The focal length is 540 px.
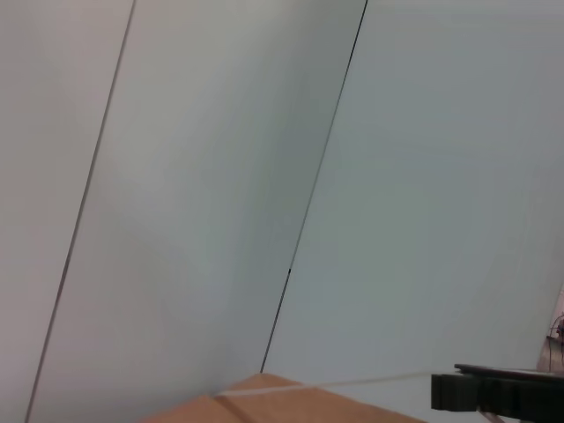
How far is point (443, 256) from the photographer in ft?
2.764

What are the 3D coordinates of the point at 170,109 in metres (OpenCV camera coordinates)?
(-0.140, -0.139, 0.716)

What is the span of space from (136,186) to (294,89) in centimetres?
32.2

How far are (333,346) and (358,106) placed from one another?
0.419 meters

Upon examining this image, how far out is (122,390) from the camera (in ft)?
2.549

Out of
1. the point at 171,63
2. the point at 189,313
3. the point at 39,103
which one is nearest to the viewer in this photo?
the point at 39,103

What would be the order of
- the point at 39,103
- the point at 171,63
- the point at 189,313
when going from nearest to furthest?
1. the point at 39,103
2. the point at 171,63
3. the point at 189,313

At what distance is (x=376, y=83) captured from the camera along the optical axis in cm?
92.0

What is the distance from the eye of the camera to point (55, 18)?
57.8cm

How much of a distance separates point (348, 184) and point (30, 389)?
57.1 cm

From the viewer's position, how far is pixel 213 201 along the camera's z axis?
0.811 meters

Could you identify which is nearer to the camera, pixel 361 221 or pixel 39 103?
pixel 39 103

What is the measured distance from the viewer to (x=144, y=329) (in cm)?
77.7

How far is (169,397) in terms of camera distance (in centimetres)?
84.7

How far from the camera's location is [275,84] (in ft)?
2.770

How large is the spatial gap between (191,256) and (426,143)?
41.4cm

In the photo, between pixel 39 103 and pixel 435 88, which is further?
pixel 435 88

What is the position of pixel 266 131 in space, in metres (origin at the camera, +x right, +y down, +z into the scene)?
(-0.015, -0.131, 0.855)

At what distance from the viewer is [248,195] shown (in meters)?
0.861

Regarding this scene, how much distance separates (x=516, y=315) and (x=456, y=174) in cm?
22.7

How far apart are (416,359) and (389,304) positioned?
0.094m

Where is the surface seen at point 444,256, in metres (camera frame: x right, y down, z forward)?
(0.263, 0.066, 0.842)
